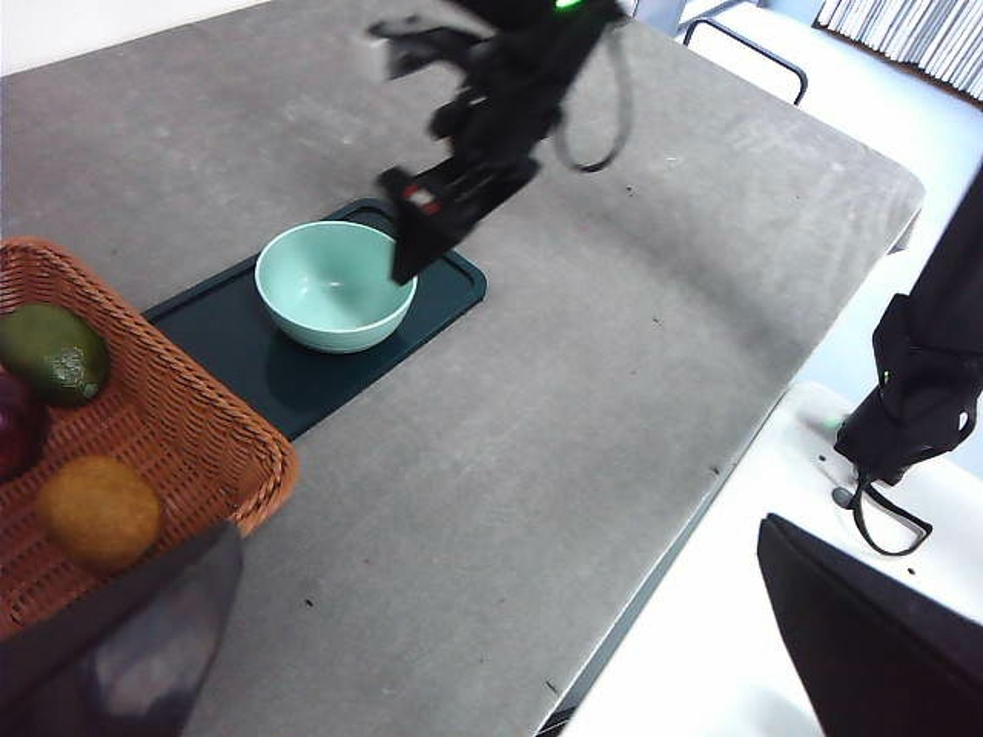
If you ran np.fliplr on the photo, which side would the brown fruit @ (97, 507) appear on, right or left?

right

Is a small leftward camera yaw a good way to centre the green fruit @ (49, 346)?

yes

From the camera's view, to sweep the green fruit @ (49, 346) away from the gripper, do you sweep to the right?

no

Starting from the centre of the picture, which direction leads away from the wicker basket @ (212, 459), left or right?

right

